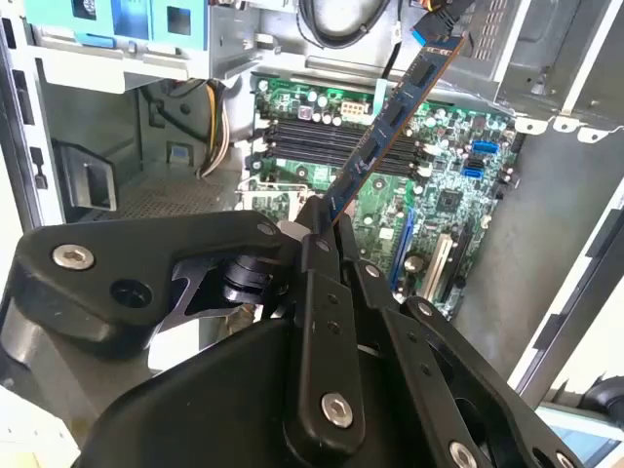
Could you estimate how far the point at (x=557, y=309) is from the camera?
[A] 403 mm
[B] 248 mm
[B]

Under 800 mm from the camera, the point at (x=413, y=136)?
[A] Yes
[B] No
[A]

How far into the scene is the point at (x=353, y=142), counting from the camera?
[A] 348 mm
[B] 658 mm
[A]

What's the front-to-back distance from the point at (x=474, y=389) to the point at (x=427, y=21), relative to the camera?
[A] 44 mm
[B] 174 mm
[C] 87 mm
[B]

How far does the point at (x=115, y=292) lie from the point of view of this shot?
[A] 25 mm
[B] 69 mm
[C] 41 mm
[B]

Not the pixel distance, the real one: how far is the point at (x=557, y=309) from the point at (x=474, y=389)?
[A] 197 mm
[B] 104 mm
[C] 374 mm
[D] 708 mm
[A]

How far is the point at (x=427, y=21) away from the point at (x=115, y=292)?
[A] 404 mm
[B] 278 mm
[B]

